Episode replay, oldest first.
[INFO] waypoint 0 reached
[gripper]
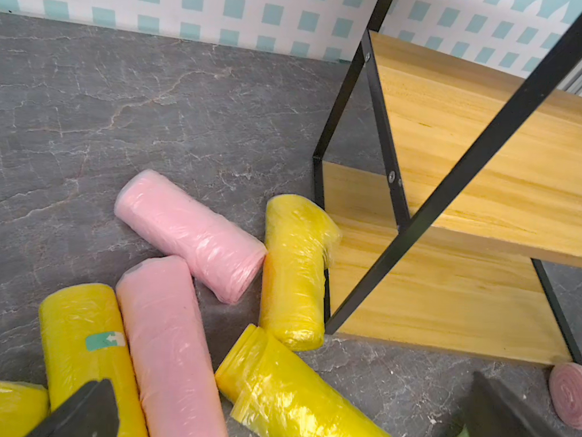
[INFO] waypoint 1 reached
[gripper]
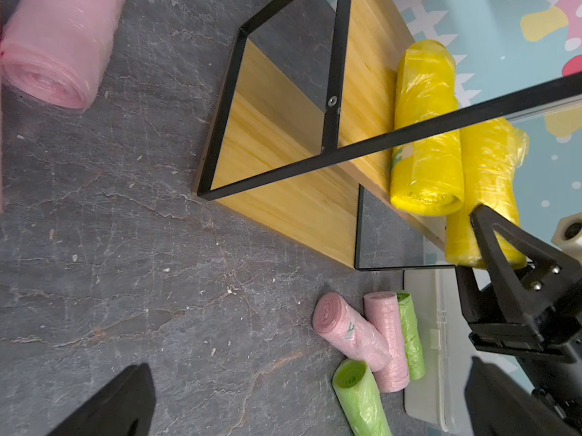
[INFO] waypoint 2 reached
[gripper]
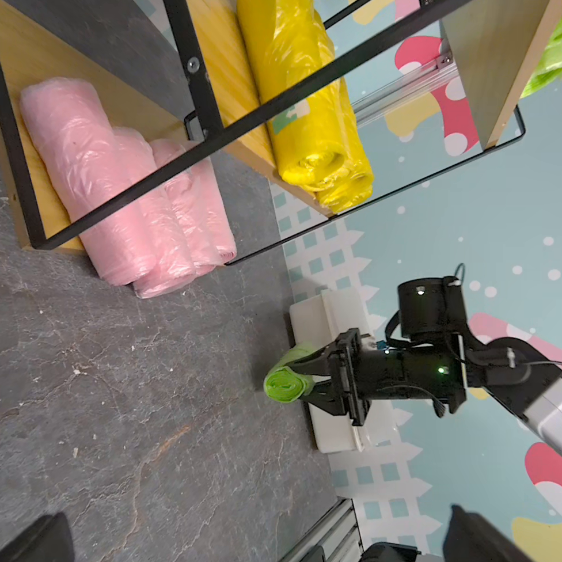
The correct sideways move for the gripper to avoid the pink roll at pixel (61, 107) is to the right.
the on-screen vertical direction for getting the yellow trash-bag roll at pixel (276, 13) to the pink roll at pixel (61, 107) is down
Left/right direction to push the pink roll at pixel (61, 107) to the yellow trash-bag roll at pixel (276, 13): right.
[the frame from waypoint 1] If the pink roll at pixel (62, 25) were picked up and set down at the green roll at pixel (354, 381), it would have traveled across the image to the right.
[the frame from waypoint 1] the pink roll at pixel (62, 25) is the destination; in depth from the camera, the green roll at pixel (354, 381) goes closer
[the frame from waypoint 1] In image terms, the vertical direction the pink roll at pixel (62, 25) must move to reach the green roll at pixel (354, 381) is down.
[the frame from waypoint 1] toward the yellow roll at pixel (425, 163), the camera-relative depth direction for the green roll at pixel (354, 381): closer
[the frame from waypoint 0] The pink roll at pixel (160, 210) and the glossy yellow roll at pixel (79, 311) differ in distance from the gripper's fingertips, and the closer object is the glossy yellow roll.
